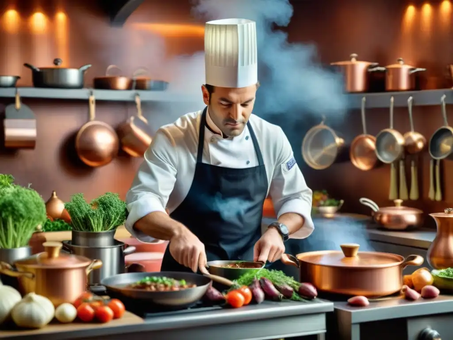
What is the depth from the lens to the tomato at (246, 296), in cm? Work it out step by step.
Edge pixels: (241, 286), (249, 303)
True size across the view ≈ 5.6 cm
Apparent size = √((249 − 241)² + (303 − 286)²) = 19 px
Focal length ≈ 660 px
Distance from the camera = focal length × true size / apparent size = 660 × 5.6 / 19 = 194.5 cm
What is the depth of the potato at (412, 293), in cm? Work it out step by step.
Edge pixels: (402, 287), (420, 297)
True size across the view ≈ 6.4 cm
Apparent size = √((420 − 402)² + (297 − 287)²) = 21 px
Distance from the camera = focal length × true size / apparent size = 660 × 6.4 / 21 = 201.1 cm
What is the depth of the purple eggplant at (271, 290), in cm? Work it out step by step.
Edge pixels: (261, 277), (280, 300)
True size across the view ≈ 8.9 cm
Apparent size = √((280 − 261)² + (300 − 277)²) = 30 px
Distance from the camera = focal length × true size / apparent size = 660 × 8.9 / 30 = 195.8 cm
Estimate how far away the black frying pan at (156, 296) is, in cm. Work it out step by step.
Edge pixels: (100, 282), (208, 288)
True size across the view ≈ 30.1 cm
Apparent size = √((208 − 100)² + (288 − 282)²) = 108 px
Distance from the camera = focal length × true size / apparent size = 660 × 30.1 / 108 = 183.9 cm
